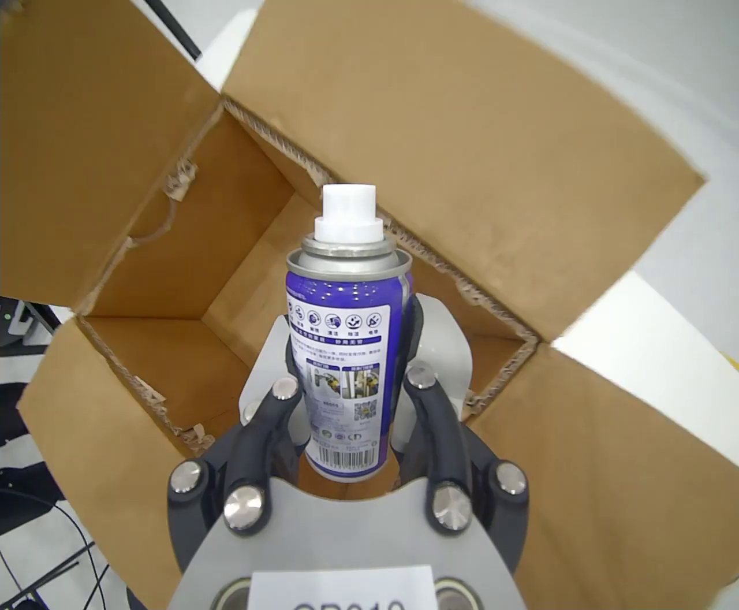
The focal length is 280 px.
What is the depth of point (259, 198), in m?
0.33
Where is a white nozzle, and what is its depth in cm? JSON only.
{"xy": [347, 214], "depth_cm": 8.5}
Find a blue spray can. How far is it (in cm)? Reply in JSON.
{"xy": [340, 347], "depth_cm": 8.9}
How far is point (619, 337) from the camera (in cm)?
29.2
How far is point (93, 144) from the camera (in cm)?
17.4
